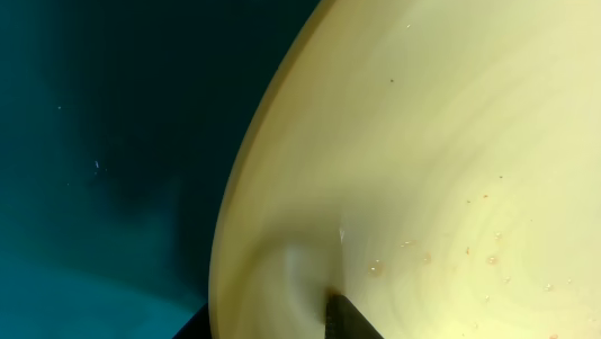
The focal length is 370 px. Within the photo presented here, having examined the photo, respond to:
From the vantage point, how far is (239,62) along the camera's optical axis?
0.229 feet

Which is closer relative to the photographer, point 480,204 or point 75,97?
point 75,97

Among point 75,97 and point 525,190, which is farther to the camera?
point 525,190

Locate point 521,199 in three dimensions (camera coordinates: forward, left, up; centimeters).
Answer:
(9.7, -5.7, -0.8)

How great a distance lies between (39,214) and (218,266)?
0.135 ft

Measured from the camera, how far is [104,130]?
7.1 centimetres

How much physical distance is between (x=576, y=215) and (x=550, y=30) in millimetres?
51

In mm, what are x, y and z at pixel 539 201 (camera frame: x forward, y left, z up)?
(98, -62, -8)

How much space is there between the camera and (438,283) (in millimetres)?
103

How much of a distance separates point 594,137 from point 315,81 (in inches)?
2.76

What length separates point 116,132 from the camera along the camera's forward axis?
72 mm

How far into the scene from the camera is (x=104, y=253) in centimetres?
8.3

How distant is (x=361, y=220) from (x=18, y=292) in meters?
0.086

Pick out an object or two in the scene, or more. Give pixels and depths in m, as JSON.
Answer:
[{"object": "plate", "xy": [458, 170], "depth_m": 0.090}]

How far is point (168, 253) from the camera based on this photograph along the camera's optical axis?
85mm

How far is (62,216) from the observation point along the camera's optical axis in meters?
0.077

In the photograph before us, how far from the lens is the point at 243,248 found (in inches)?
3.28
